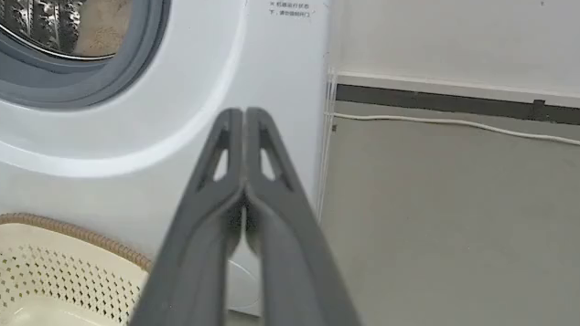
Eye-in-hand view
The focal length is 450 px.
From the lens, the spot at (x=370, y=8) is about 0.855 m away.
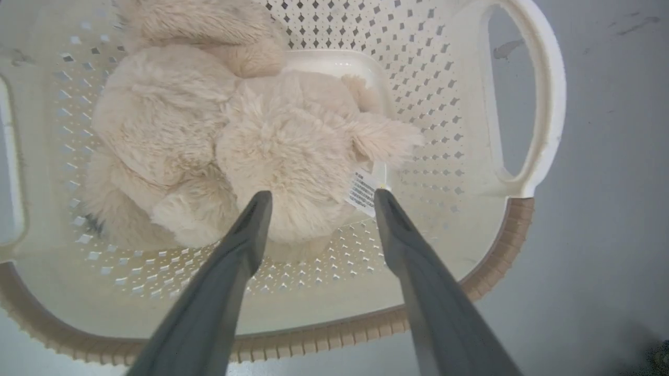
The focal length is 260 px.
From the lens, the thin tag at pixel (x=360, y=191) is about 0.180 m away.
